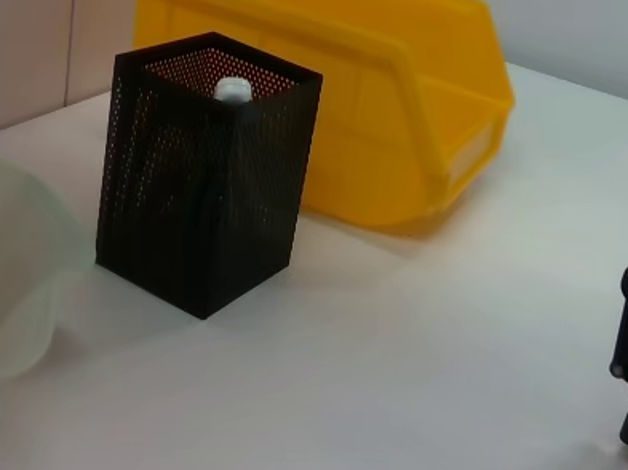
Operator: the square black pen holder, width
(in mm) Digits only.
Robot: 99
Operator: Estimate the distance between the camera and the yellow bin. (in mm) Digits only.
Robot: 527
